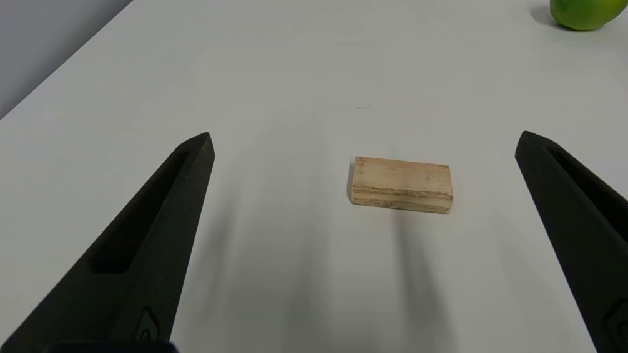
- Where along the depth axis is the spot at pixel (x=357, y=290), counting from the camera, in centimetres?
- Looks like 20.5 centimetres.
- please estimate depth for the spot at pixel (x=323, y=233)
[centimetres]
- Estimated at 23.2 centimetres.
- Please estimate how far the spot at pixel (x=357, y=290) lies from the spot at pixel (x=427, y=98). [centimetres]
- Close to 19.5 centimetres.
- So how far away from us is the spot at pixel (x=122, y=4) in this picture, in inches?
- 20.2 inches or so.
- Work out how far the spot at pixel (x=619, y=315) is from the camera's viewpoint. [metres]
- Estimated at 0.075 metres.
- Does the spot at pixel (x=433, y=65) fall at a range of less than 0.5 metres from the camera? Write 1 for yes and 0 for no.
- 1
